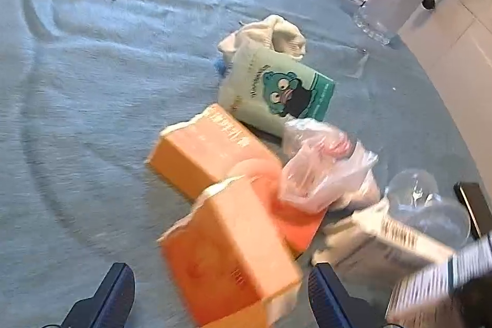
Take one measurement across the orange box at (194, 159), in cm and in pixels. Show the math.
Real span ≈ 6.1 cm
Opposite edges: (161, 177), (250, 132)
Apparent span = sqrt((250 - 161)^2 + (177 - 132)^2) = 100 px
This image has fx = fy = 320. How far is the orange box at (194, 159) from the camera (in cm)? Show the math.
Distance = focal length * real span / apparent span = 320 * 6.1 / 100 = 19.5 cm
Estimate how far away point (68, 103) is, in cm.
19.3
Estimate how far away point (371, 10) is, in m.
0.442
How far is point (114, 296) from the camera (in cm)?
9.5
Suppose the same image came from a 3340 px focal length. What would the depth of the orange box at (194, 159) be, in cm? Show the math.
Distance = focal length * real span / apparent span = 3340 * 6.1 / 100 = 203.7 cm
